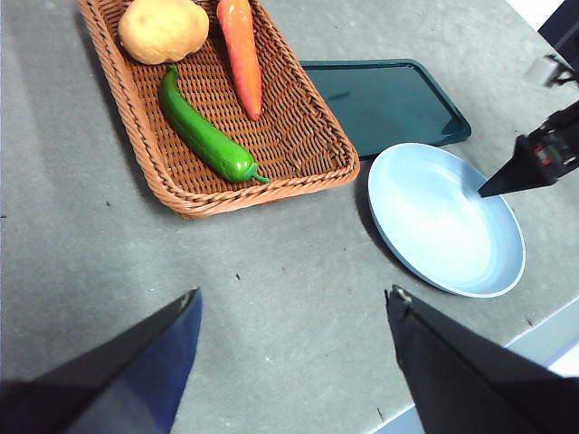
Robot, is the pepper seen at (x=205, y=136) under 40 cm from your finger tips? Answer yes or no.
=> Yes
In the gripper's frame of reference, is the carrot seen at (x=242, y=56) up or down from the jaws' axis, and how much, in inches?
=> 3.1 in up
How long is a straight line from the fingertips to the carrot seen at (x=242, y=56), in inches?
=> 14.1 in
